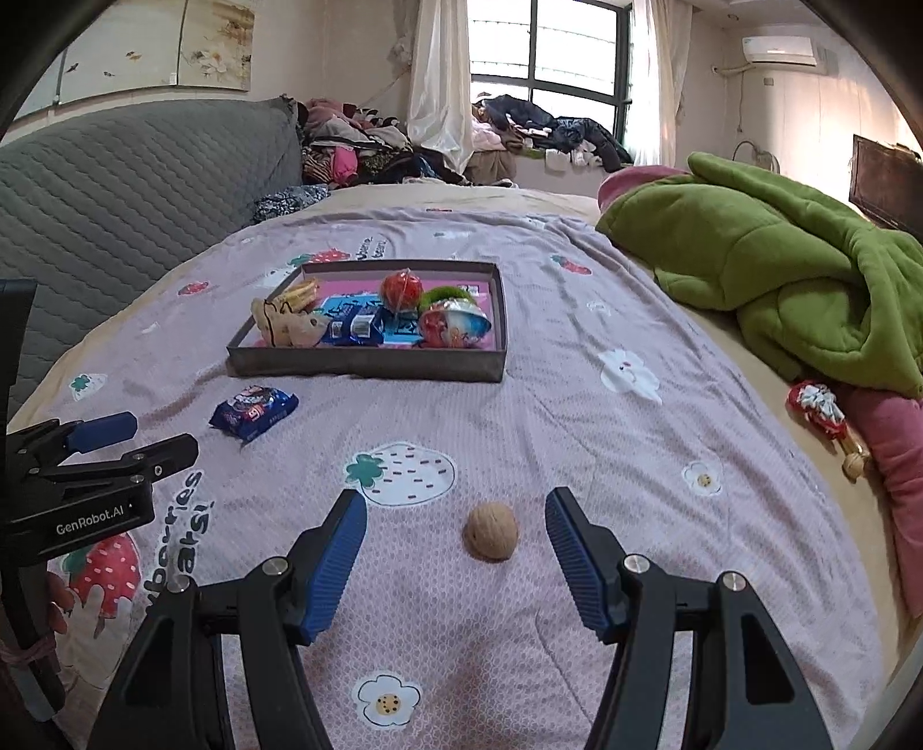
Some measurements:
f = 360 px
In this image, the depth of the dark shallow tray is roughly 13 inches.
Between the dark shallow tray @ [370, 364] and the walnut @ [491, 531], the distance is 8 inches.
